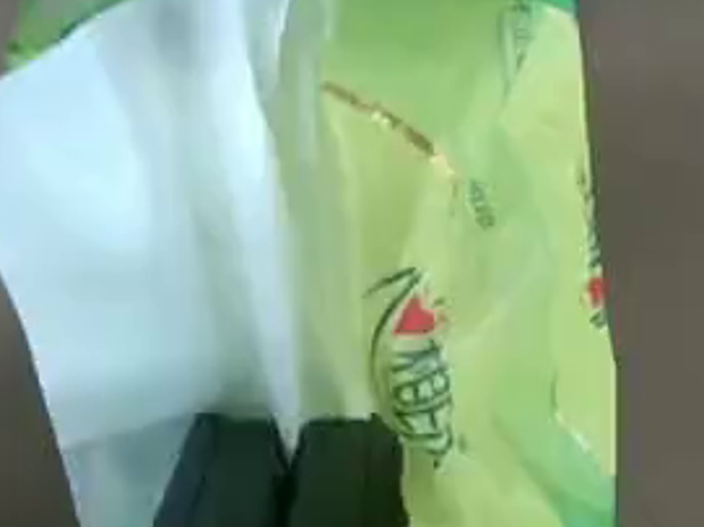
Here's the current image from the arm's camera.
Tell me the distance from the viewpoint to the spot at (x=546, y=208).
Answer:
about 7.0 inches
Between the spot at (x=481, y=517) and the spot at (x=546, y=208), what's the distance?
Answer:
about 2.1 inches
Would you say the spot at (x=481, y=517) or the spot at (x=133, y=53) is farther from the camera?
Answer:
the spot at (x=481, y=517)
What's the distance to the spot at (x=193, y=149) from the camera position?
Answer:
about 5.8 inches
